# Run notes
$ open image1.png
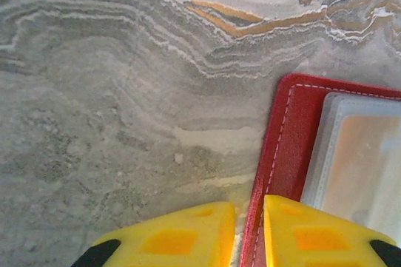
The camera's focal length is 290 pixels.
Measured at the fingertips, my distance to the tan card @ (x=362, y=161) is 4.8 cm.
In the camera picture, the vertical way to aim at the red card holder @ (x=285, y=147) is up.
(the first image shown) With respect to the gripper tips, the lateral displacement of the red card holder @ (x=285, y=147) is 1.3 cm right.
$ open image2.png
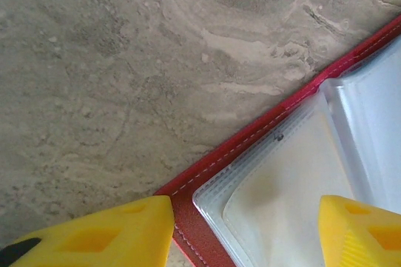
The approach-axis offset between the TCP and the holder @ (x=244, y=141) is 2.1 cm.
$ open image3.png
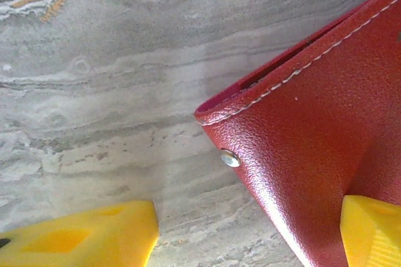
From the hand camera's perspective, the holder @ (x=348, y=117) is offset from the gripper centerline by 3.4 cm up.
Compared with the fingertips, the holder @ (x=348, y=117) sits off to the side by 2.8 cm right.
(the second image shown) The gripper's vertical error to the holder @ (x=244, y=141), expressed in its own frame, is 1.3 cm up.
